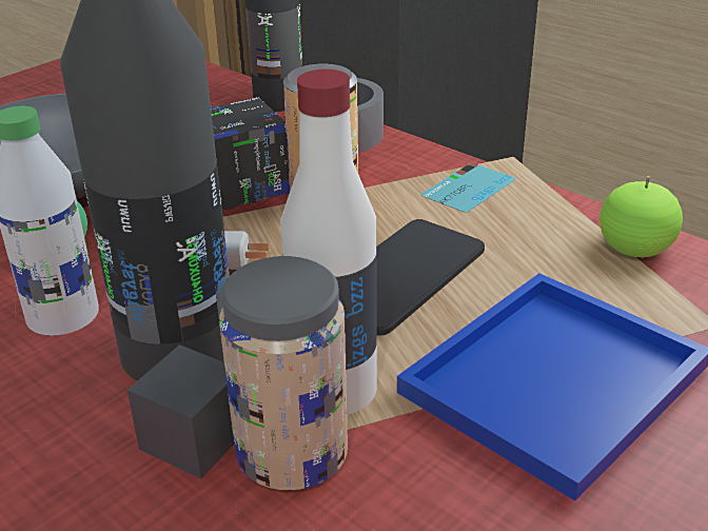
Estimate the camera's range to the bottle seen at (335, 220). Answer in a sentence.
Answer: It's about 0.536 meters away.
does the spot at (279, 97) exceed 0.54 meters in distance from the camera
Return a boolean.
Answer: True
Please verify whether the lens is less than 0.4 meters from the phone seen at (417, 269). Return a boolean.
Answer: False
Which is closer to where the photo was taken from, the spot at (221, 96) or the tray seen at (554, 380)? Answer in a sentence.
Answer: The nearer one is the tray seen at (554, 380).
Estimate how far from the lens the spot at (515, 58) is. Tell me briefly.
Answer: Somewhere near 2.175 meters.
